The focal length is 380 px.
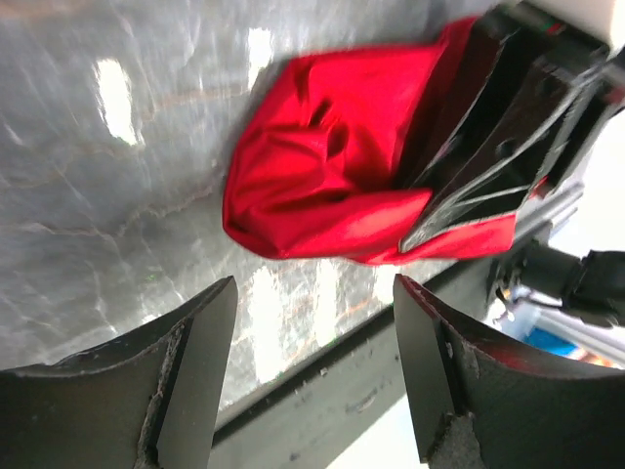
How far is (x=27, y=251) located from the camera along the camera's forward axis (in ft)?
0.37

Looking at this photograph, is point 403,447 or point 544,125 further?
point 403,447

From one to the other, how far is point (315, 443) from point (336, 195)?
0.21 meters

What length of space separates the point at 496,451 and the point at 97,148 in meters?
0.13

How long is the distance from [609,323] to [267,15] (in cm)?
47.4

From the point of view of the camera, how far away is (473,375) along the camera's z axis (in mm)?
71

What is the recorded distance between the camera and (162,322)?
0.316ft

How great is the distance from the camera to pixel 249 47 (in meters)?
0.14

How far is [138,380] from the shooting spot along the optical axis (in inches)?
2.69

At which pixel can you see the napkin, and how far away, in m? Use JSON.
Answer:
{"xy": [322, 186], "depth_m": 0.167}

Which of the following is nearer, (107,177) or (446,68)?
(107,177)

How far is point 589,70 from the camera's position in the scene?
0.16m

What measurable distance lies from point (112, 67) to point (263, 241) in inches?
3.11

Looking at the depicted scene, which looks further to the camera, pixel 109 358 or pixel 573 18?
pixel 573 18

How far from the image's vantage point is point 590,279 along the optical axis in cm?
43.8

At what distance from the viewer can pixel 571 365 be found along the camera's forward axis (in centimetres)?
6.0

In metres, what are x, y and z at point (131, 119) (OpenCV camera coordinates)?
(-0.059, -0.037, 0.121)

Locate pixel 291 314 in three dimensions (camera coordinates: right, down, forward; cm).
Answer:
(-1.5, 4.4, 21.5)
